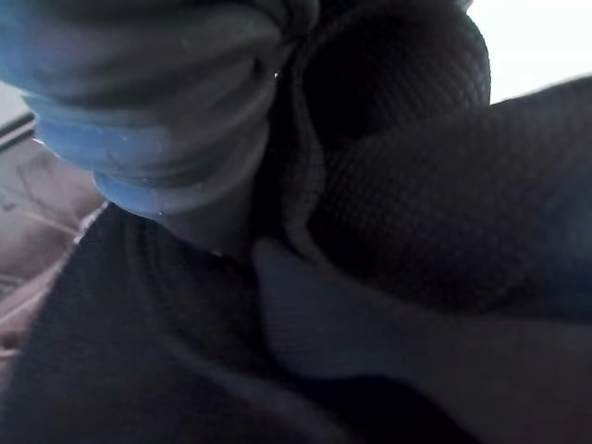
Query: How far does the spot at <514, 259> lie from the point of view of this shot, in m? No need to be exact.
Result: approx. 0.07 meters
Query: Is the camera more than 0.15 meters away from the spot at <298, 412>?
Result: no
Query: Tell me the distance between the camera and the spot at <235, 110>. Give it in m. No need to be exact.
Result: approx. 0.06 meters
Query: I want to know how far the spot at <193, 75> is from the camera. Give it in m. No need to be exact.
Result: approx. 0.05 meters
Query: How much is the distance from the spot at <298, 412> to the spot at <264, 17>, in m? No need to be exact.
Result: approx. 0.08 meters
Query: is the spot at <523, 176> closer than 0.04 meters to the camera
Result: no
